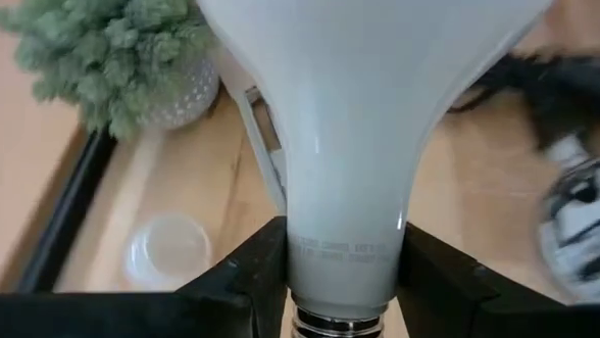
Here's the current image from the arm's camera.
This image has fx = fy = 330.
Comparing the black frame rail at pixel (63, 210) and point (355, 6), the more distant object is the black frame rail at pixel (63, 210).
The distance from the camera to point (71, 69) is 22.0 centimetres.
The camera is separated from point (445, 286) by 7.0 centimetres.
